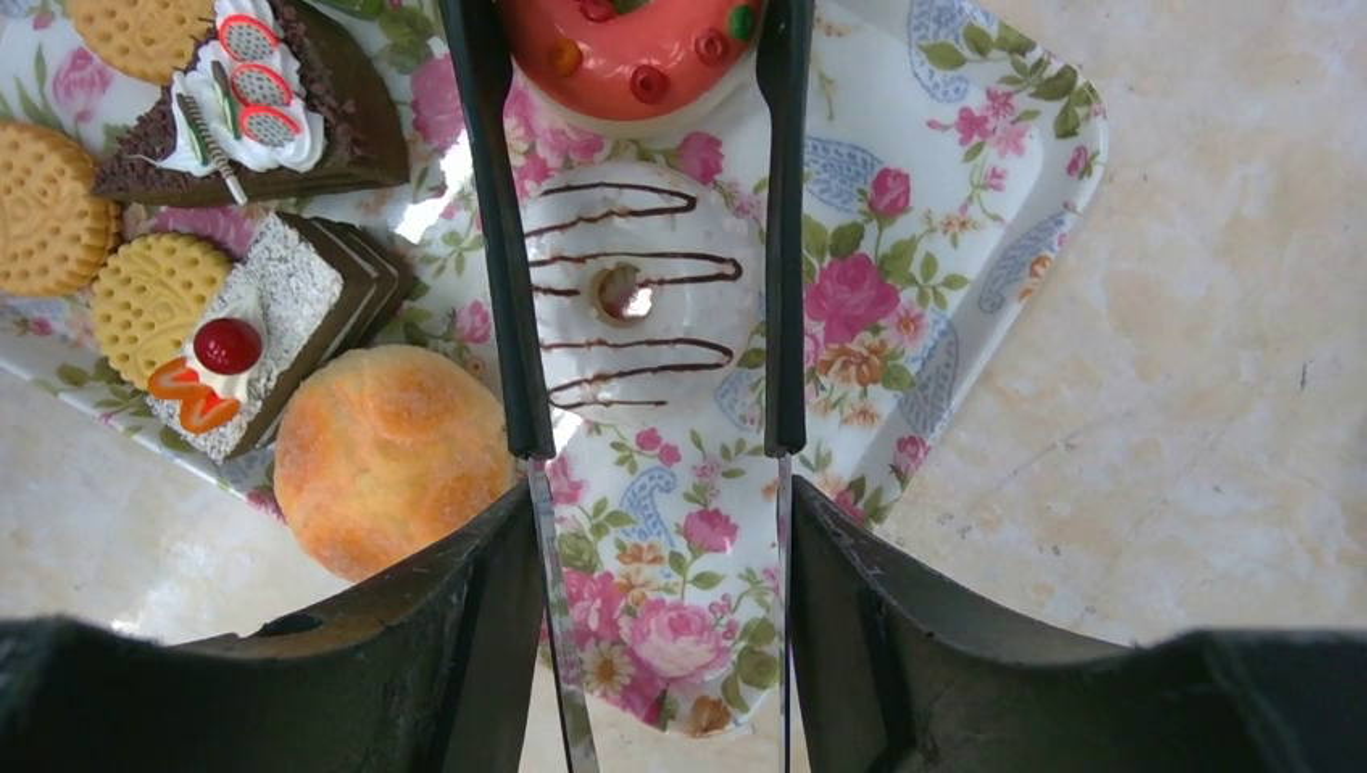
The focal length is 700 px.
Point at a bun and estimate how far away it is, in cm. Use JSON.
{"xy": [390, 446], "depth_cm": 17.3}
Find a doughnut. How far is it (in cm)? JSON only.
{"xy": [642, 253], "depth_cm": 16.7}
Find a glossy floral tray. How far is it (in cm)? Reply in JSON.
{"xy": [956, 121], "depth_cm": 19.0}
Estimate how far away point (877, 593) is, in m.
0.084
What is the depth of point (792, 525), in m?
0.131
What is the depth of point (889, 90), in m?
0.190
